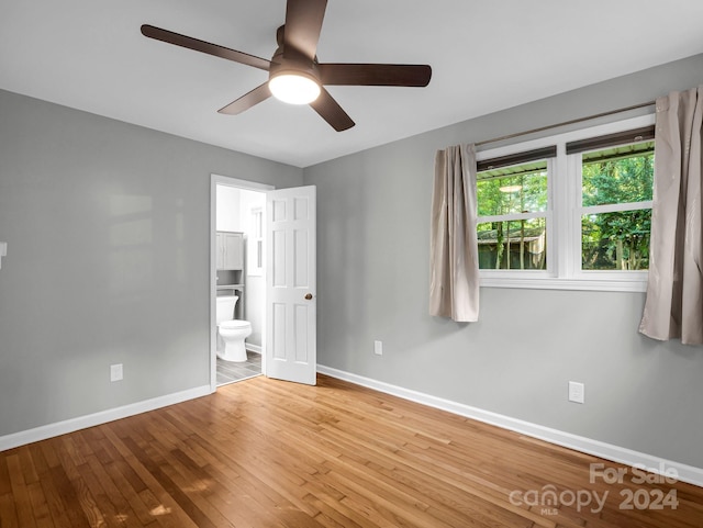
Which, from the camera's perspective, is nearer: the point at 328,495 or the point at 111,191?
the point at 328,495

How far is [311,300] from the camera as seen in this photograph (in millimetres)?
3840

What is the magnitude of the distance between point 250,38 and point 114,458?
9.06 ft

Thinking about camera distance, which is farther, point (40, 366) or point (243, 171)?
point (243, 171)

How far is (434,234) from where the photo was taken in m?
3.16

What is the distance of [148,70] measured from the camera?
7.54ft

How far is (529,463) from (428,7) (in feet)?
8.94

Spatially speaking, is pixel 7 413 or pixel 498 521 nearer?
pixel 498 521

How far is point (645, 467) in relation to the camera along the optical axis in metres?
2.27

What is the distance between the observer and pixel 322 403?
3336 mm

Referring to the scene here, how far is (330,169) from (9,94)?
275 cm

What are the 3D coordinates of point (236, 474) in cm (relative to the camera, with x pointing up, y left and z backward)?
(-129, 70, -221)

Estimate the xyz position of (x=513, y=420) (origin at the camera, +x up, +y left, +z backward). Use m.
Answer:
(-1.22, -1.26, -2.80)

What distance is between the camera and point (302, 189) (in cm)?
389

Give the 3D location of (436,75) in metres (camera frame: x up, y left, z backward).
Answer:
(1.24, -0.56, -2.38)

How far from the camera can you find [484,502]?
6.45 ft

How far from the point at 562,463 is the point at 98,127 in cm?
424

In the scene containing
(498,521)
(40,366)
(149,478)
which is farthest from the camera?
(40,366)

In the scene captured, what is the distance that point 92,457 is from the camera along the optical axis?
241 cm

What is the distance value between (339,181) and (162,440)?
296 centimetres

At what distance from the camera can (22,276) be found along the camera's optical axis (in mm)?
2594

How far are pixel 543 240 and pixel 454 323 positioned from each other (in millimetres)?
976

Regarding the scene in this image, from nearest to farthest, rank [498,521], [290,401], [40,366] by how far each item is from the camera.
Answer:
[498,521]
[40,366]
[290,401]
